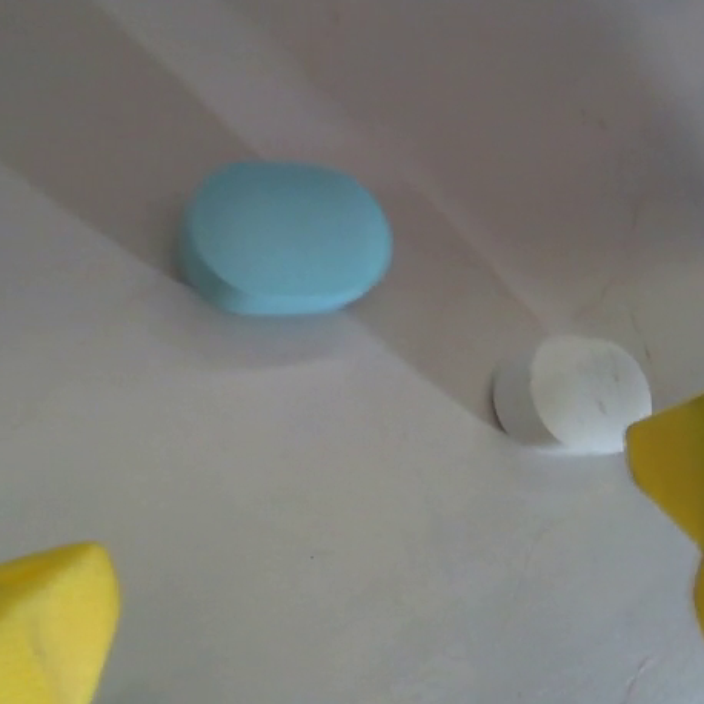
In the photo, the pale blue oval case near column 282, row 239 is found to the left of the gripper.
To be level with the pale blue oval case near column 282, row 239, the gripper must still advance 0.089 m.
